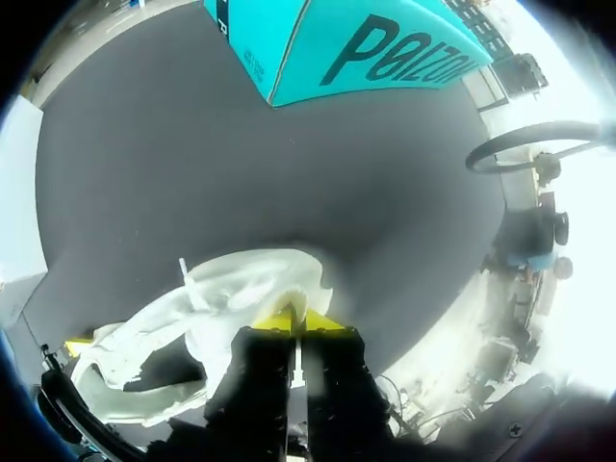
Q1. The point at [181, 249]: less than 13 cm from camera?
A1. nope

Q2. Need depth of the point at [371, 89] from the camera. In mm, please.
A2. around 212 mm

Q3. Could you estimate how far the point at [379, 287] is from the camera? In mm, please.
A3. around 222 mm

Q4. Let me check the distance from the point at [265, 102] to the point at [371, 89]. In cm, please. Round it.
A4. around 15 cm

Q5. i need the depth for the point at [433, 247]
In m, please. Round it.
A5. around 0.25 m

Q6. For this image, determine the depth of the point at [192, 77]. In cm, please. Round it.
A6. around 15 cm

